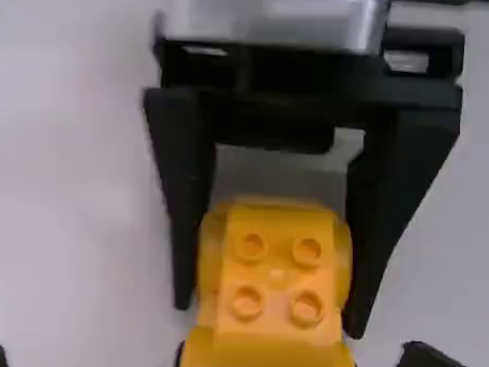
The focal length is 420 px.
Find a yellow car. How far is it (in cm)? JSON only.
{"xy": [279, 324], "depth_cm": 12.3}
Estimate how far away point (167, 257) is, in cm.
19.4
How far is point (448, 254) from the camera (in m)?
0.188
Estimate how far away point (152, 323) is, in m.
0.179
